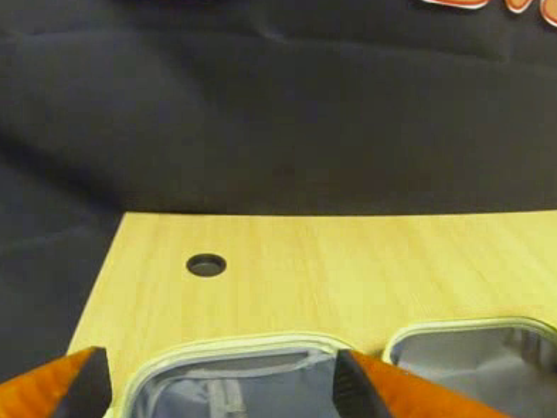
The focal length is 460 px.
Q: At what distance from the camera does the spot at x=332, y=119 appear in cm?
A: 66.1 centimeters.
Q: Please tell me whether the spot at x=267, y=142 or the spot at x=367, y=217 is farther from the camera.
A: The spot at x=367, y=217.
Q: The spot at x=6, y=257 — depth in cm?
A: 70.6 centimeters.
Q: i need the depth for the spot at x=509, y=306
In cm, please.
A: 63.9 centimeters.
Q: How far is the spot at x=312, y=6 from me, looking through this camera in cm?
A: 54.1 centimeters.
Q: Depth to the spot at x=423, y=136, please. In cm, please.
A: 69.1 centimeters.
